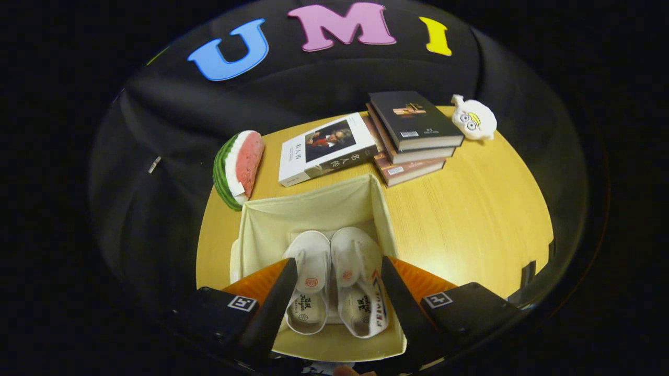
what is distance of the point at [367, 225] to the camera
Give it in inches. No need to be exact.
The point at [367, 225] sits about 13 inches away.
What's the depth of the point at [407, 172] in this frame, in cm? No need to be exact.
Around 36 centimetres.
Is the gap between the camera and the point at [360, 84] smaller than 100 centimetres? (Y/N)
Y
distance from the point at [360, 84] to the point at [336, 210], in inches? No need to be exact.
I get 23 inches.
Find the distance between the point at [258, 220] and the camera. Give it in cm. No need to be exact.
26 centimetres or so.
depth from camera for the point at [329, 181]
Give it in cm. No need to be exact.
Maybe 44 centimetres.
